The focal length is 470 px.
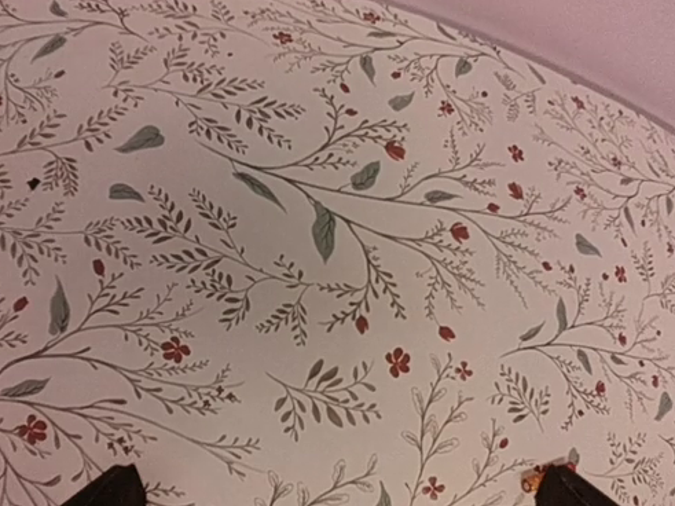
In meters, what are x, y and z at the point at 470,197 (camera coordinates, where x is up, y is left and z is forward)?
(0.041, -0.098, 0.336)

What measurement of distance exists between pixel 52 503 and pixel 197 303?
0.448 feet

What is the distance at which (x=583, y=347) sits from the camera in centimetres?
31.9

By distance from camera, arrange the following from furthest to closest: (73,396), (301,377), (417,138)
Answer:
1. (417,138)
2. (301,377)
3. (73,396)

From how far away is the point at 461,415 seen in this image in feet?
0.89

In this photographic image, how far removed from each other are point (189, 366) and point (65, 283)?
0.08 m

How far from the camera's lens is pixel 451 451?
260 mm

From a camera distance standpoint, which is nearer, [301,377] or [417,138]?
[301,377]

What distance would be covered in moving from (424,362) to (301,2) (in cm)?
30.7

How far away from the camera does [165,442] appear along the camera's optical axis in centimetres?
21.6

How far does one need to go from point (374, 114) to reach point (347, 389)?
19.8cm

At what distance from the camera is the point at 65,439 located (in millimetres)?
200

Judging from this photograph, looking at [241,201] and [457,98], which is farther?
[457,98]

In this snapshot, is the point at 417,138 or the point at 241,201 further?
the point at 417,138

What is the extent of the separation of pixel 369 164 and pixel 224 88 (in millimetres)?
114

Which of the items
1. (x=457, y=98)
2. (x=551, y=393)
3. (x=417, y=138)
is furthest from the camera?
(x=457, y=98)

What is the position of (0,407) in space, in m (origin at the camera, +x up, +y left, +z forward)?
(-0.080, 0.177, 0.193)

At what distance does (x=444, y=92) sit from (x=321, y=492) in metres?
0.31

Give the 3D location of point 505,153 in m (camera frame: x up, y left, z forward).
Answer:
(0.083, -0.139, 0.366)

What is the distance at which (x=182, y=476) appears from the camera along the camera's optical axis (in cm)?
21.2

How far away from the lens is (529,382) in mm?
293

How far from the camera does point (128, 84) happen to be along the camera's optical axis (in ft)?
0.94

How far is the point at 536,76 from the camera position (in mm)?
429
